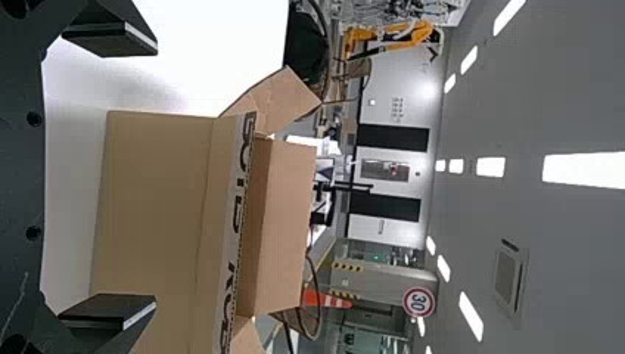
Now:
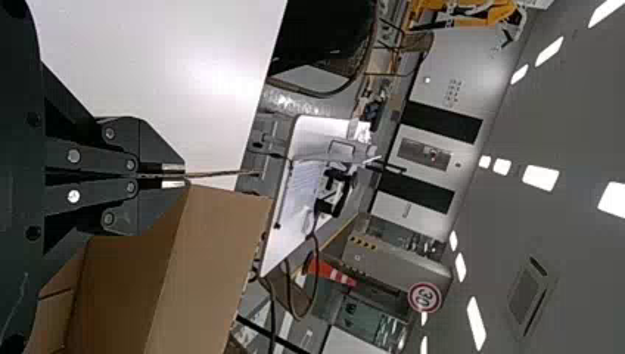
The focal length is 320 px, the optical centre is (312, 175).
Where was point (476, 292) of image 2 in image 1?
[464, 287]
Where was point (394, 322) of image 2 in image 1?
[394, 342]
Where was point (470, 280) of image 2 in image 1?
[455, 277]
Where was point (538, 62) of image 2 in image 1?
[463, 70]
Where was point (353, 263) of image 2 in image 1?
[342, 288]
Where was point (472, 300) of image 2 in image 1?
[462, 295]
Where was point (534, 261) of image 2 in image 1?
[505, 242]
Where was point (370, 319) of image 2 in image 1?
[370, 345]
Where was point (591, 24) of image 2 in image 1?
[495, 33]
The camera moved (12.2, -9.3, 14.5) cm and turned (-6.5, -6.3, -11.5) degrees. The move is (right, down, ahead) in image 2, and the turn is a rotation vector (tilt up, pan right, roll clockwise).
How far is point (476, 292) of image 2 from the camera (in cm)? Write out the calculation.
Same point in image 1: (464, 287)
Lens distortion: small
With the camera's turn undone = (464, 287) rotated by (6.5, 6.3, 11.5) degrees = (480, 284)
Shift in y = 284 − 292 = -8 px, too small to triangulate
Depth ≈ 541.5 cm
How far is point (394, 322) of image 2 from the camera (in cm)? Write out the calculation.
Same point in image 1: (394, 342)
Lens distortion: small
With the camera's turn undone = (394, 342) rotated by (6.5, 6.3, 11.5) degrees = (396, 318)
Shift in y = 318 − 322 = -4 px, too small to triangulate
Depth ≈ 1041.1 cm
